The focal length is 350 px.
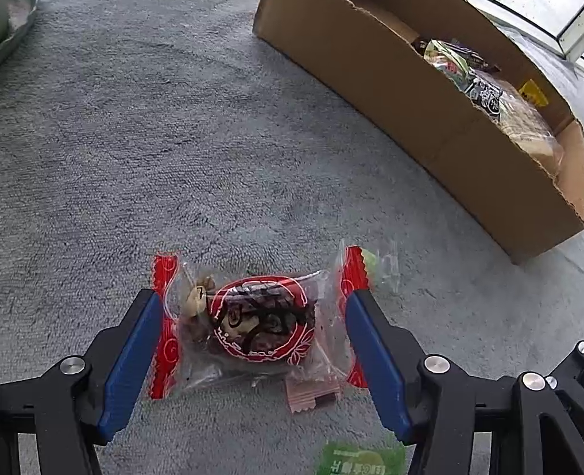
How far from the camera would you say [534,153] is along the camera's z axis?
20.9 centimetres

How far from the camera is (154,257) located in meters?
0.137

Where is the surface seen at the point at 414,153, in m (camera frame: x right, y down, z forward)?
(0.077, -0.050, 0.205)

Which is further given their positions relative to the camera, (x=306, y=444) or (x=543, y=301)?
(x=543, y=301)

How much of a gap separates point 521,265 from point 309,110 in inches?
7.14

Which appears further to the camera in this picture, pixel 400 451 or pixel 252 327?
pixel 400 451

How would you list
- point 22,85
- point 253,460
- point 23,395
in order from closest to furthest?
point 23,395 → point 253,460 → point 22,85

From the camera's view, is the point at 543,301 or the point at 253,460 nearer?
the point at 253,460

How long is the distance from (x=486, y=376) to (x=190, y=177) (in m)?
0.193

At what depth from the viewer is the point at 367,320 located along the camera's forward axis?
10.0 centimetres

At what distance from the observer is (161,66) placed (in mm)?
175

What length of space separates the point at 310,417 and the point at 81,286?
10.7 cm

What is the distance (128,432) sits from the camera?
0.109 metres

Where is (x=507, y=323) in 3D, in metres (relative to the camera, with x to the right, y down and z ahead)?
(0.137, 0.057, 0.190)

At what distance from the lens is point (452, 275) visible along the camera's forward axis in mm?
186

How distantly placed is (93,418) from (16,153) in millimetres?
137

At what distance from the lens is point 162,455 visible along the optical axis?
0.358 feet

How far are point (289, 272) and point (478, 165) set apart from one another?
123 millimetres

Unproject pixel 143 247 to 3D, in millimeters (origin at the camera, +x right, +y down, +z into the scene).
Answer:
(-61, 5, 137)

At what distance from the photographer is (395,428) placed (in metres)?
0.072

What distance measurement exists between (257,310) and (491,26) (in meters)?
0.313

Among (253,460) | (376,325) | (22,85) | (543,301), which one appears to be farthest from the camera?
(543,301)

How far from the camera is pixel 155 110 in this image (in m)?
0.163
